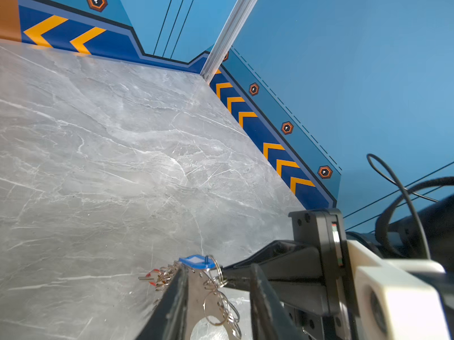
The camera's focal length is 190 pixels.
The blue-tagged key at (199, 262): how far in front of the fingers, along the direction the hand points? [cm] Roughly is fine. 5 centimeters
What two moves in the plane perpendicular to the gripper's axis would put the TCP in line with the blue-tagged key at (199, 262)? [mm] 16 millimeters to the left, 55 millimeters down
